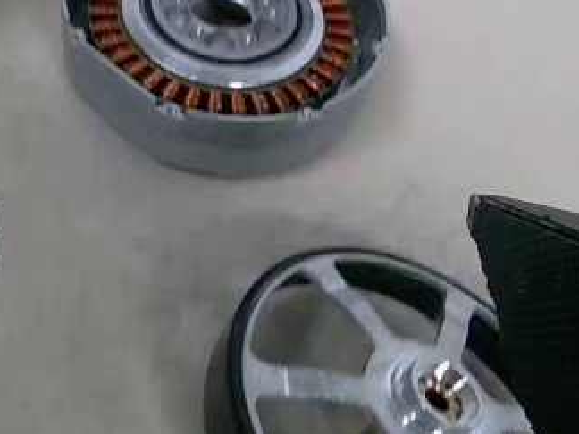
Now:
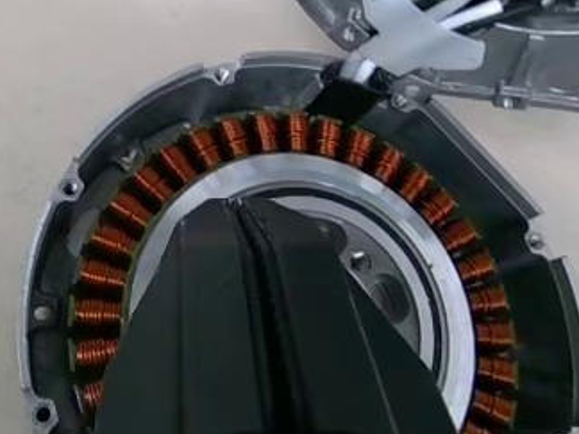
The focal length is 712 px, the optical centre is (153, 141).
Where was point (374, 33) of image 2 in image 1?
out of view
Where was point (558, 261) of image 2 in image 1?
out of view
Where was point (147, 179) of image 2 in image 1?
out of view
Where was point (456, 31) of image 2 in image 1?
out of view
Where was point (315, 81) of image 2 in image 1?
out of view
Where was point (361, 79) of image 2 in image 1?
out of view
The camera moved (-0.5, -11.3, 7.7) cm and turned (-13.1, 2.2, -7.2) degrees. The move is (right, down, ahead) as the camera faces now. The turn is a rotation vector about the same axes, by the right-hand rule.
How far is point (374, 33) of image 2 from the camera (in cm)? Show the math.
Match in image 1: out of view, so can't triangulate
Estimated depth ~ 12.3 cm
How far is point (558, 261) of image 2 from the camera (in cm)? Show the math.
Match in image 1: out of view, so can't triangulate
Estimated depth ~ 12.3 cm
